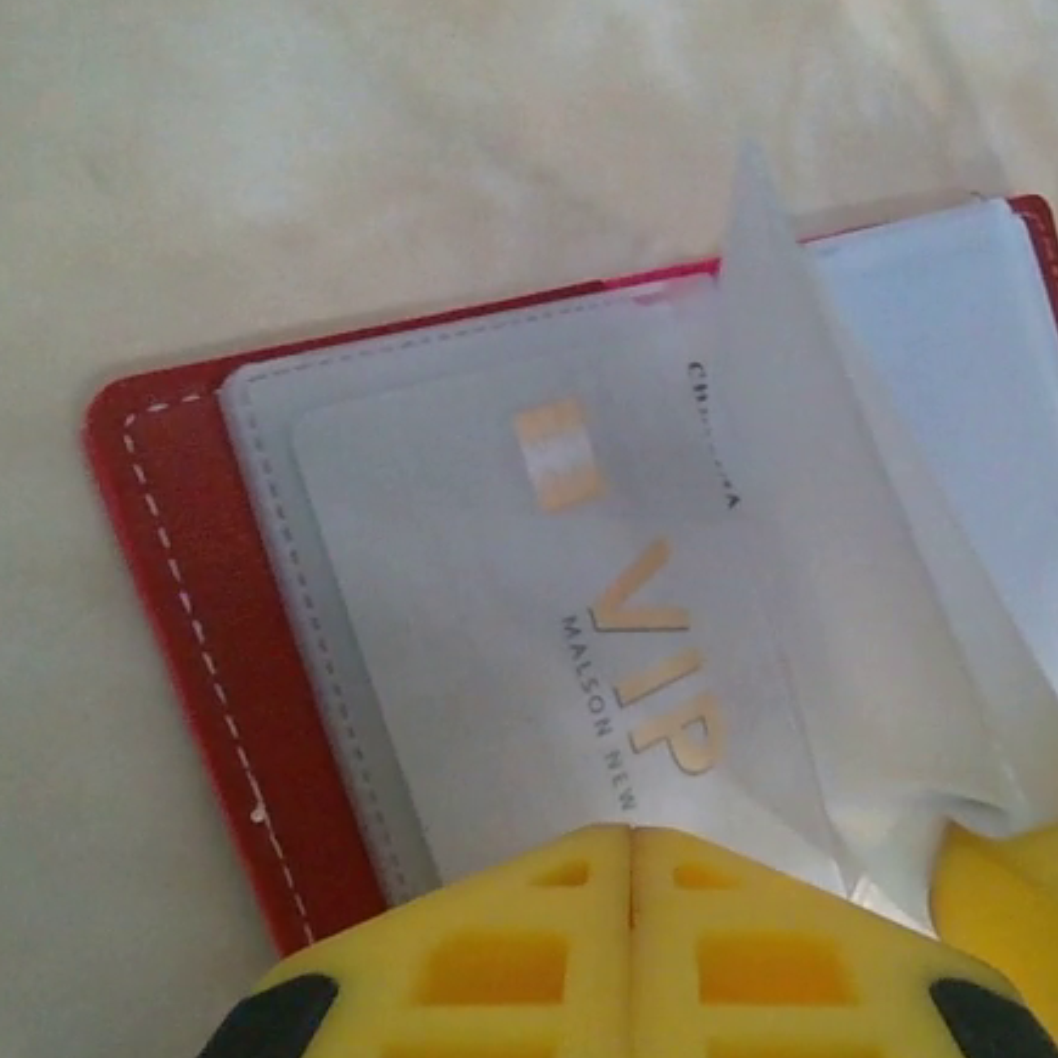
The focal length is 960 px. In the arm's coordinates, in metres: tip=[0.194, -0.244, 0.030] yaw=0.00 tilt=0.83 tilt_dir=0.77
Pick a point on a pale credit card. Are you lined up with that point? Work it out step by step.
Pale credit card: at (567, 594)
Where the gripper would land if it went straight down: (553, 850)
Error right in the picture ≈ 0.001 m
Error up in the picture ≈ 0.028 m
Picture right, in the arm's axes = (cos(yaw), sin(yaw)) = (cos(0.00), sin(0.00)) = (1.000, 0.000)
Picture up, in the arm's axes = (-sin(yaw), cos(yaw)) = (0.000, 1.000)
Move = error right * picture right + error up * picture up = 0.001 * (1.000, 0.000) + 0.028 * (0.000, 1.000) = (0.001, 0.028) m
Target = tip + move = (0.194, -0.244) + (0.001, 0.028) = (0.195, -0.216) m
Distance to move = sqrt(0.001^2 + 0.028^2) = 0.028 m
Lined up (within 0.02 m)? 0.028 >= 0.02, so no
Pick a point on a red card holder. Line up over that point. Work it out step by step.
Red card holder: at (188, 594)
Where the gripper would land if it went straight down: (553, 850)
Error right in the picture ≈ -0.038 m
Error up in the picture ≈ 0.027 m
Picture right, in the arm's axes = (cos(yaw), sin(yaw)) = (cos(0.00), sin(0.00)) = (1.000, 0.000)
Picture up, in the arm's axes = (-sin(yaw), cos(yaw)) = (0.000, 1.000)
Move = error right * picture right + error up * picture up = -0.038 * (1.000, 0.000) + 0.027 * (0.000, 1.000) = (-0.038, 0.027) m
Target = tip + move = (0.194, -0.244) + (-0.038, 0.027) = (0.156, -0.217) m
Distance to move = sqrt((-0.038)^2 + 0.027^2) = 0.047 m
Lined up already (within 0.02 m)? 0.047 >= 0.02, so no
